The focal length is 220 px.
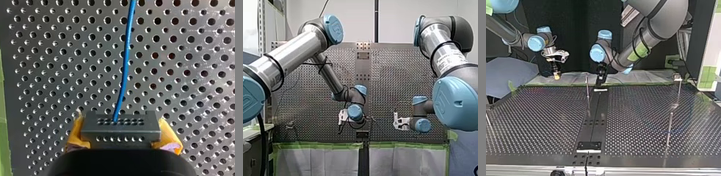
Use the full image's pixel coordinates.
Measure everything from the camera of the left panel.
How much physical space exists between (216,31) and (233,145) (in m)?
0.15

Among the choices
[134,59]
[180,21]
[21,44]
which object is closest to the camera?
[180,21]

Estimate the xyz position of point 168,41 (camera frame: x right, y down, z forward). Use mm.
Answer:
(61, -56, 268)

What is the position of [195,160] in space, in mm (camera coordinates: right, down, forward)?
(109, 102, 307)

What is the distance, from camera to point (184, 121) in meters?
0.29

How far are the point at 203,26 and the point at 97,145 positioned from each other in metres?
0.20

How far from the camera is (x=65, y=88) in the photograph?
30.9 centimetres

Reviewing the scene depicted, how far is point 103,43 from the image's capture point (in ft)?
0.93

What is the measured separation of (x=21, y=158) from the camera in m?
0.36

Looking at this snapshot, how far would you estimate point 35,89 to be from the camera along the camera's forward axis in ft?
1.04

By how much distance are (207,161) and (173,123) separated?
7.3 centimetres

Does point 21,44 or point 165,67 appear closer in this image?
point 165,67

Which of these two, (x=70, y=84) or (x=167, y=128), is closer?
(x=167, y=128)

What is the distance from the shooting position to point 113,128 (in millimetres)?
115

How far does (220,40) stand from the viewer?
0.847 ft

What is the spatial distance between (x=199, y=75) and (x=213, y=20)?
0.216 feet

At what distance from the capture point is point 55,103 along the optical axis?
31.9cm
